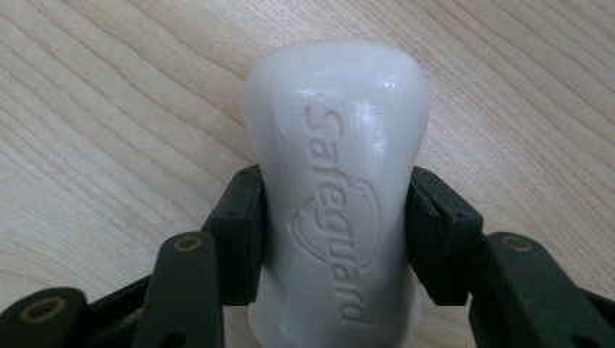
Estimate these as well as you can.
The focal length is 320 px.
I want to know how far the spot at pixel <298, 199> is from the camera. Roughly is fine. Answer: 71mm
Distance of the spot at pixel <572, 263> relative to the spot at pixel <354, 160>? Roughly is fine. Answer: 98mm
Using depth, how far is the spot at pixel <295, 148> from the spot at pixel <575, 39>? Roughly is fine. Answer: 100mm
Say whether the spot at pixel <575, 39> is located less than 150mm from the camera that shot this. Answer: yep
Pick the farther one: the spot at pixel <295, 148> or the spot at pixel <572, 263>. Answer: the spot at pixel <572, 263>
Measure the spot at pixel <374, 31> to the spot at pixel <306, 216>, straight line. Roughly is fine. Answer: 66mm
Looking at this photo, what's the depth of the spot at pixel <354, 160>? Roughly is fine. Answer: 68mm
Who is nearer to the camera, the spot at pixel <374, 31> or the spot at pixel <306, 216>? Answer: the spot at pixel <306, 216>
